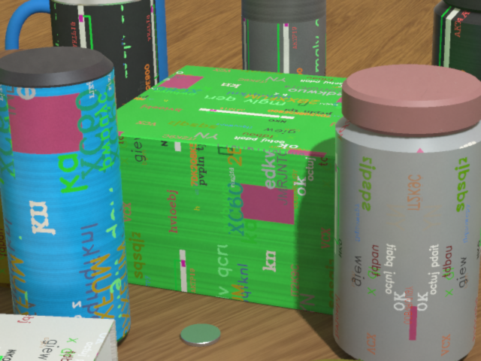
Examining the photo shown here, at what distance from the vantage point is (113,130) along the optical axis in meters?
0.468

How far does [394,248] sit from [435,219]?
0.81 inches

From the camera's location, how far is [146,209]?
1.778 feet

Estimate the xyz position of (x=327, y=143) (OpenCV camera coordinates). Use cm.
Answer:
(4.1, -1.8, 51.3)

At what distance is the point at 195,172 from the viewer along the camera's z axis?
0.525 meters

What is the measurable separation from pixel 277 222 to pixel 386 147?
99 mm

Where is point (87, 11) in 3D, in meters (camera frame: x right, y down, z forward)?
(-0.092, -0.101, 0.653)

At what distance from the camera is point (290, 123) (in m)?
0.542

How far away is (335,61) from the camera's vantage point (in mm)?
3372

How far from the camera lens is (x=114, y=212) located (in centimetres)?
47.7

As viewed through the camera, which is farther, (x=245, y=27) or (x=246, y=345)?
(x=245, y=27)

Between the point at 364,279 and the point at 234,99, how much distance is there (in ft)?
0.524

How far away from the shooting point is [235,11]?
4.068 m

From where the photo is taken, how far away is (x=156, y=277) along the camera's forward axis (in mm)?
554

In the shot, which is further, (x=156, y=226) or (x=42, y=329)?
(x=156, y=226)

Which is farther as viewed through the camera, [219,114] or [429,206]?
[219,114]

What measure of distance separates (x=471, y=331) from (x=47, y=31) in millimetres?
3489
